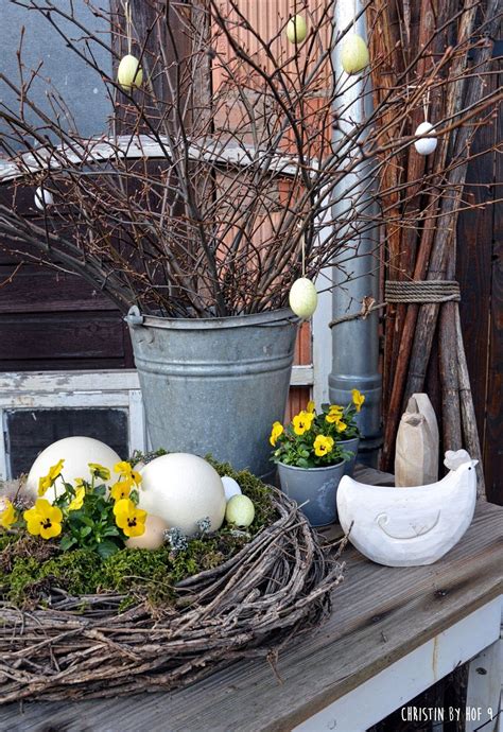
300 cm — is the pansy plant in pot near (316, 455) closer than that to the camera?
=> Yes
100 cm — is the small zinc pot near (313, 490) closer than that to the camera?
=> No
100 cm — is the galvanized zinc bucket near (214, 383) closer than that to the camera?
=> No
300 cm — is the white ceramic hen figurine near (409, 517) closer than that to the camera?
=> Yes
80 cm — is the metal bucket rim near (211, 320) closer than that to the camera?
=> No
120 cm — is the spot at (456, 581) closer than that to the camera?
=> No
